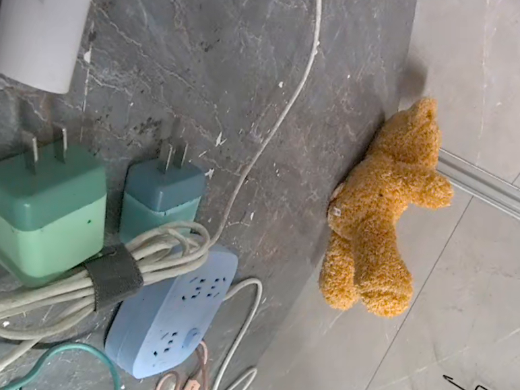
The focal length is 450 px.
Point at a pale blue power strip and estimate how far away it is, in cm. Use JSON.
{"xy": [166, 314], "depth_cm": 30.1}
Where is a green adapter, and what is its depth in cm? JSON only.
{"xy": [45, 191], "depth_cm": 17.2}
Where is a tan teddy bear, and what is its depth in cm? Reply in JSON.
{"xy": [395, 180], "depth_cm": 62.0}
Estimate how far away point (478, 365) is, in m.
0.775
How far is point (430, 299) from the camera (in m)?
0.819
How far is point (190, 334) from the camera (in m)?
0.349
